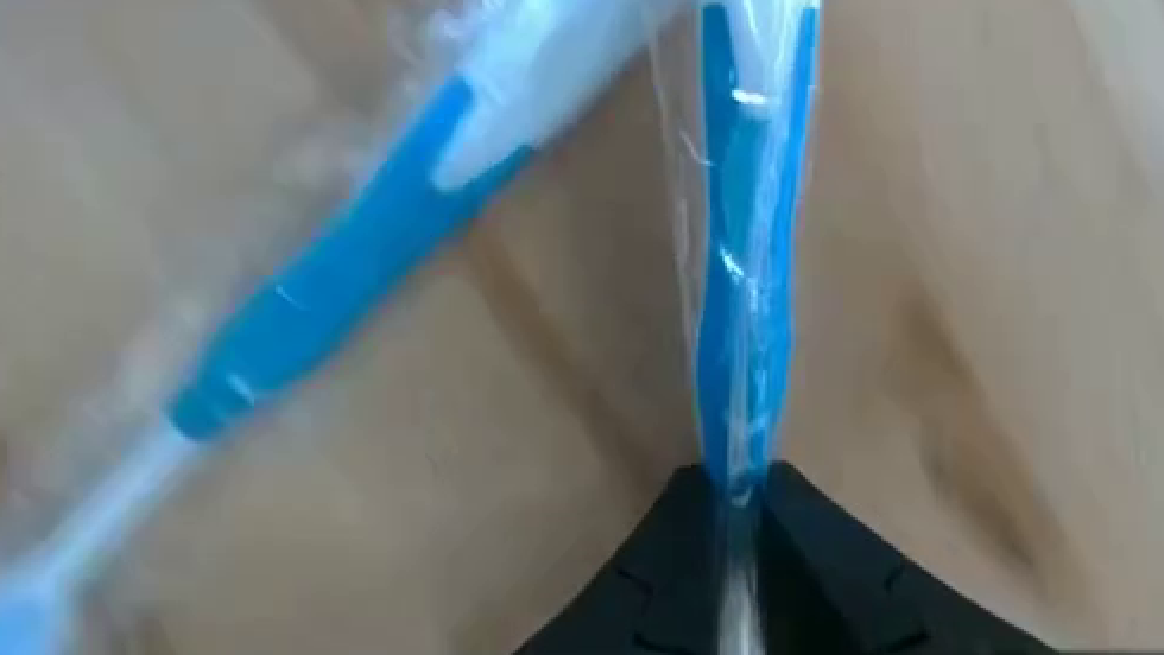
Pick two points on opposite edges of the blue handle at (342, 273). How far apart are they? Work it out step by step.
Real span ≈ 1.1 cm
Edge pixels: (311, 245), (375, 304)
Span in pixels = √((375 − 311)² + (304 − 245)²) = 87 px
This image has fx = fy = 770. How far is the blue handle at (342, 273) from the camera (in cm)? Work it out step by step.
Distance from the camera = focal length × real span ÷ span in pixels = 770 × 1.1 ÷ 87 = 9.7 cm
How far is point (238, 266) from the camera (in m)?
0.102
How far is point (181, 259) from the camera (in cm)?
10.2
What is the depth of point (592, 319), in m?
0.104
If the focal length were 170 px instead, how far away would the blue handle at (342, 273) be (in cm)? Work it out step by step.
Distance from the camera = focal length × real span ÷ span in pixels = 170 × 1.1 ÷ 87 = 2.1 cm
